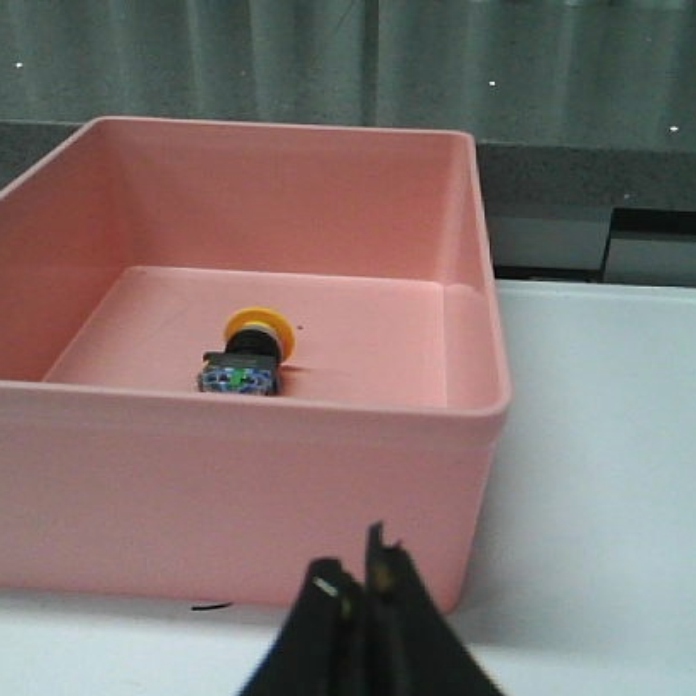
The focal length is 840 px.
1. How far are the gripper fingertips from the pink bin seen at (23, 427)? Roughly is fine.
20 centimeters
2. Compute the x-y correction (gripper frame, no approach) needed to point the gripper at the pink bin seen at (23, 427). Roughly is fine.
11 centimeters to the left, 4 centimeters down
